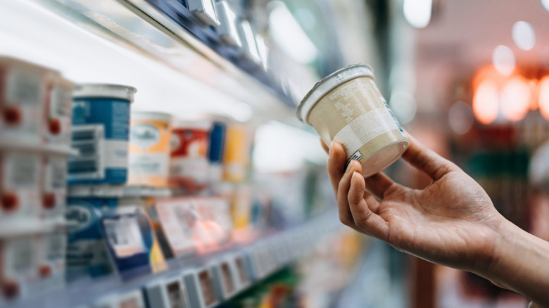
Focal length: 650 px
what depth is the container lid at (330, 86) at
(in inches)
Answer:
That's 17.6 inches.
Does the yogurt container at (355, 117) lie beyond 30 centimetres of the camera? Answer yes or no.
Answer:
yes
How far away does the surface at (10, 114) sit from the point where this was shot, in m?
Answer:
That's 0.338 metres.
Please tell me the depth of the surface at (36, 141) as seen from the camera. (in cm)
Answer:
The depth is 35.0 centimetres.
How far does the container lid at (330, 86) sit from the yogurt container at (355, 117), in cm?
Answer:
It's about 2.8 centimetres.
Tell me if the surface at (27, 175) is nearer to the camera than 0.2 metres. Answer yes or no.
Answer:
no
